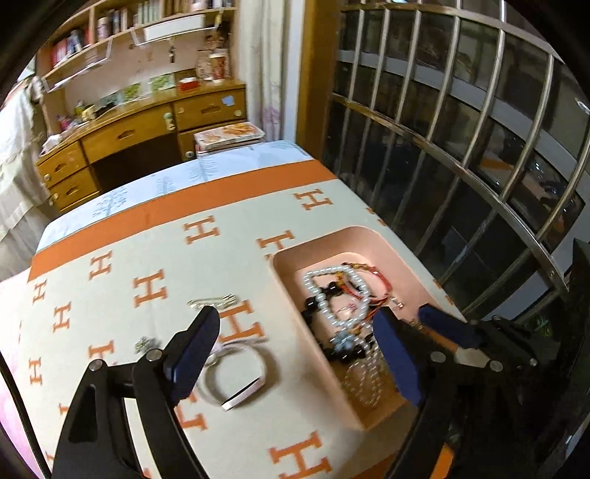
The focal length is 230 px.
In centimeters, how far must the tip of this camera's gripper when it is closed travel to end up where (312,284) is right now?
10.3

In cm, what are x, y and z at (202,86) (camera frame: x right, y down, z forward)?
(-44.8, -80.6, 83.4)

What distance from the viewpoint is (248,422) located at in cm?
15.4

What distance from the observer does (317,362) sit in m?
0.176

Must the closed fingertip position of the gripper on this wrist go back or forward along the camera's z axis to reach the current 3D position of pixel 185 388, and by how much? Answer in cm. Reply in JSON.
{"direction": "back", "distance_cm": 6.3}

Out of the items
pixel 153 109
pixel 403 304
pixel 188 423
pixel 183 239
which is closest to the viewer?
pixel 188 423

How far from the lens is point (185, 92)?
0.775 metres

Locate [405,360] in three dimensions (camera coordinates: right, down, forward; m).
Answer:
(0.044, 0.043, 0.073)

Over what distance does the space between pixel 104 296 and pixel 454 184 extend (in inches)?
27.19

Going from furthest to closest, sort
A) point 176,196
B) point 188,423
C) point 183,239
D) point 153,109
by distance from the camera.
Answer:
point 153,109, point 176,196, point 183,239, point 188,423

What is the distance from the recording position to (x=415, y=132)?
47.9 centimetres

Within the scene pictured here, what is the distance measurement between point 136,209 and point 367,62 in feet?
2.462

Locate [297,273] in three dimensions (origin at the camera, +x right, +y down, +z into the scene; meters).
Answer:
(0.004, 0.026, 0.256)

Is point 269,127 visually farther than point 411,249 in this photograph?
Yes

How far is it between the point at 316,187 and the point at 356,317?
0.234 m

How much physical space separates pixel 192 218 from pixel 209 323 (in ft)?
0.824

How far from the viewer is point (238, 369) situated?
0.613 feet

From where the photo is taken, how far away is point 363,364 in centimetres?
18.9

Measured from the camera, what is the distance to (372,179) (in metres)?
0.710

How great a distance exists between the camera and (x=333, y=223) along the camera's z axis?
0.315 meters

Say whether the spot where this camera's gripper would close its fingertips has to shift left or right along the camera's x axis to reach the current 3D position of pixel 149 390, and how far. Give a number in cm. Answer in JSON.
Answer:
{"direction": "left", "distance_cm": 4.7}

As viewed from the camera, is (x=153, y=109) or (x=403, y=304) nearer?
(x=403, y=304)

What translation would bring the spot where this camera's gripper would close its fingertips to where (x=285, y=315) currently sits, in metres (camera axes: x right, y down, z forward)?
(-0.007, 0.033, 0.095)

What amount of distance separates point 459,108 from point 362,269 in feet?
1.493

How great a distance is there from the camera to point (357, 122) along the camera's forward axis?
0.664m

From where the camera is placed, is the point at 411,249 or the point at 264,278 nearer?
the point at 264,278
